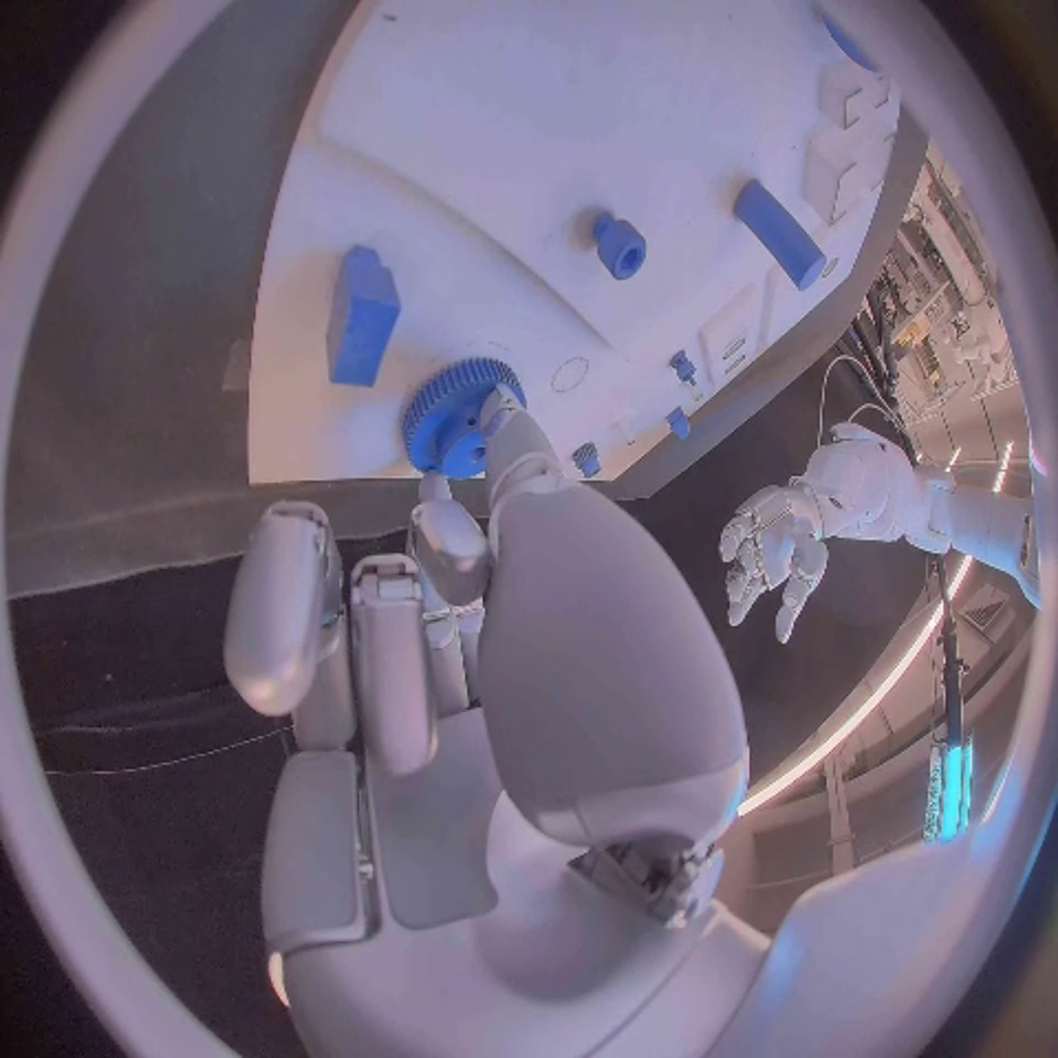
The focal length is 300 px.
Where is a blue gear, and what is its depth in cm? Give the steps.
Pixel: (459, 411)
Edges: (424, 471), (492, 360)
Apparent size = sqrt((492 - 424)^2 + (471 - 360)^2) = 130 px
Real size: about 5.2 cm
Distance = focal length * real size / apparent size = 300 * 5.2 / 130 = 12.0 cm
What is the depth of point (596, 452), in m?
0.25
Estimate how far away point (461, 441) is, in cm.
12.3
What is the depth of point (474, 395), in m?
0.12
